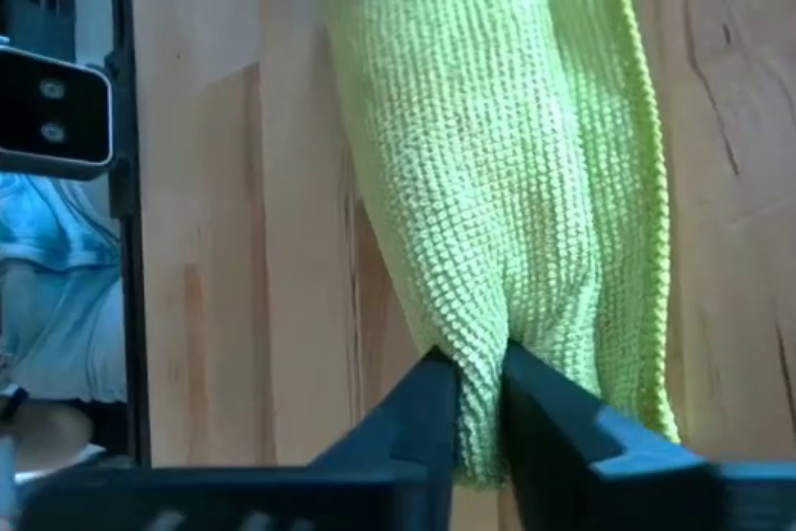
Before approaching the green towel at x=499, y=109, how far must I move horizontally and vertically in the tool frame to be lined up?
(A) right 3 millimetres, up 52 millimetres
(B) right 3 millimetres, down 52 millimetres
A
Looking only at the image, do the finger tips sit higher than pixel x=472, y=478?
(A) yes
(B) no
A
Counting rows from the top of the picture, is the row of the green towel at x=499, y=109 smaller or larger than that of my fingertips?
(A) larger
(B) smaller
B
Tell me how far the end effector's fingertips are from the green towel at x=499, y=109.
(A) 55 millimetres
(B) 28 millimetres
A
